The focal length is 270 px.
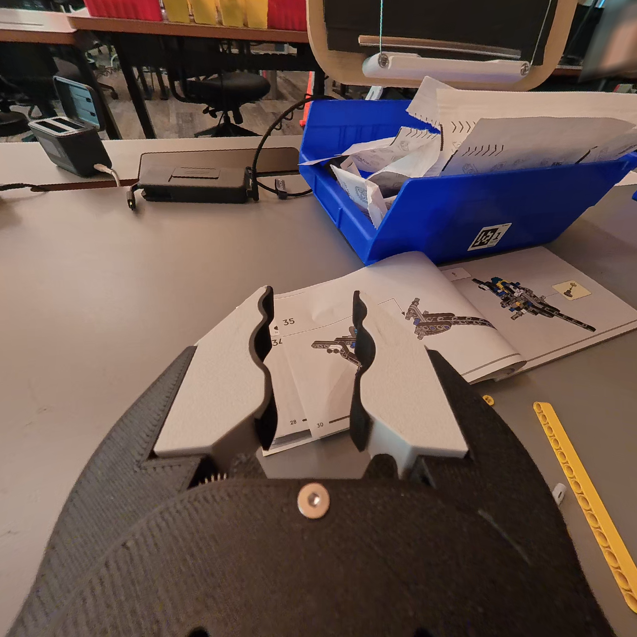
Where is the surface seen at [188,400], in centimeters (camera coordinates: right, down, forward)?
(-3.6, 2.3, 7.4)

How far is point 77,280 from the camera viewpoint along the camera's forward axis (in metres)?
0.242

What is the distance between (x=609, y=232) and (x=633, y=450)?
340 mm

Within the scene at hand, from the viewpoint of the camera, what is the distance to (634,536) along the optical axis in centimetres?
14.9

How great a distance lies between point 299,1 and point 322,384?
1748mm

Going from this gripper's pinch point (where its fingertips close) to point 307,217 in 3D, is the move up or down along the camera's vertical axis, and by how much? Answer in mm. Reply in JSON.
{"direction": "up", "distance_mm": 115}

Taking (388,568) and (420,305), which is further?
(420,305)

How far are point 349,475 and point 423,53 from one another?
1.418 feet

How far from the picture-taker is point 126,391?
0.181m

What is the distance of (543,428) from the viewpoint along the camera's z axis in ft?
0.608

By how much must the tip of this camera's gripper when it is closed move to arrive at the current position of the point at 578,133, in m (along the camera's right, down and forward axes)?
(0.197, -0.126, 0.050)

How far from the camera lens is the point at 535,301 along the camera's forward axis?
266 mm

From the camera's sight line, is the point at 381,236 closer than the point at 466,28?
Yes

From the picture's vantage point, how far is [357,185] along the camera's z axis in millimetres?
243

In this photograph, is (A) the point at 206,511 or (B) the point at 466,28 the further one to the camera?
(B) the point at 466,28

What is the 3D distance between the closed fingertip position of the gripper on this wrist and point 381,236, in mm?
105

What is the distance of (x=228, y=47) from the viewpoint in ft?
4.326

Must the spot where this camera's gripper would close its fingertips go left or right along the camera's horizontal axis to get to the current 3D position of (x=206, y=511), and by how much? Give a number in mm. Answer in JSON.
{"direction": "left", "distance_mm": 20}

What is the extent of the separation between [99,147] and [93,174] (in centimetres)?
3.6

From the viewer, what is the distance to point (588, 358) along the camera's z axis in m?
0.228

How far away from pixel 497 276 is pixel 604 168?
127 mm

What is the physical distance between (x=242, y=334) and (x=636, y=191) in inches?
27.05

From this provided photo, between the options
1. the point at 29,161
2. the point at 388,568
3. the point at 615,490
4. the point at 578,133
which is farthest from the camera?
the point at 29,161

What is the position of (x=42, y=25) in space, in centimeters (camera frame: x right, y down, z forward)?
(-110.3, -117.5, 107.0)

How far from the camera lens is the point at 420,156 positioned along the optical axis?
0.251 m

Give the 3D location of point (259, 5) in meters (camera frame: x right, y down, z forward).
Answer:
(-0.247, -1.315, 1.123)

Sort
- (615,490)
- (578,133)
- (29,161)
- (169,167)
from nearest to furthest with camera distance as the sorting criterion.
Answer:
1. (615,490)
2. (578,133)
3. (169,167)
4. (29,161)
